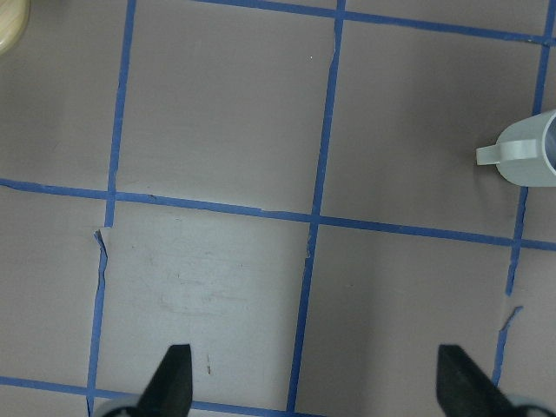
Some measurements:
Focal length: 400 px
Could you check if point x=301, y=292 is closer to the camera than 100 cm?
Yes

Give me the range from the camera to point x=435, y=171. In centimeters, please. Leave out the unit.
46.9

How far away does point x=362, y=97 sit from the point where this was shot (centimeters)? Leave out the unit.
46.5

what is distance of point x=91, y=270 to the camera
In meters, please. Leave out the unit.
0.473

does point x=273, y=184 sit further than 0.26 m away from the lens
Yes

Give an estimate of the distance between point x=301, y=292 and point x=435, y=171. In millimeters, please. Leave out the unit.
210

